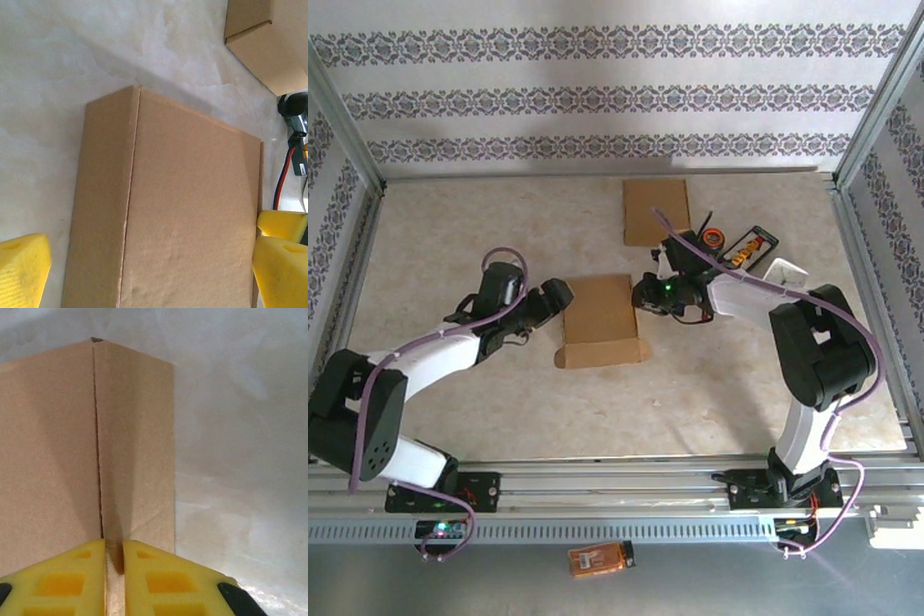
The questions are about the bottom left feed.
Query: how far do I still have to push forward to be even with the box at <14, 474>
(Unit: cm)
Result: 3.4
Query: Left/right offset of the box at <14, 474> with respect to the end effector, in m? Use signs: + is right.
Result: -0.043
